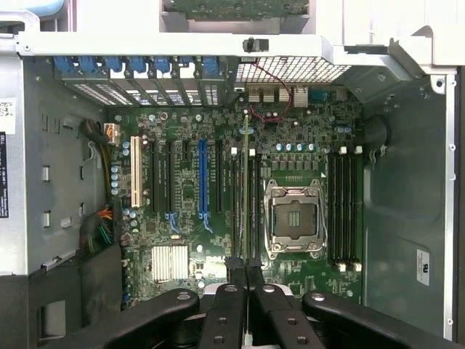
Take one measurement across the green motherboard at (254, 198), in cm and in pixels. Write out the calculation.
Real size: about 30.6 cm
Opposite edges: (121, 202), (361, 196)
Size in pixels = sqrt((361 - 121)^2 + (202 - 196)^2) = 240 px
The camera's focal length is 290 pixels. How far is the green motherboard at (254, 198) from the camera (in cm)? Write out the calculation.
Depth = focal length * real size / size in pixels = 290 * 30.6 / 240 = 37.0 cm
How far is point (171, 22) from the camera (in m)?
0.35
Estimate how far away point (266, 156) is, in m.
0.36
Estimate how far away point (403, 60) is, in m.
0.23
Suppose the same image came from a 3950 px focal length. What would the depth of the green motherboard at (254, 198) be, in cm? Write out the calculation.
Depth = focal length * real size / size in pixels = 3950 * 30.6 / 240 = 503.6 cm
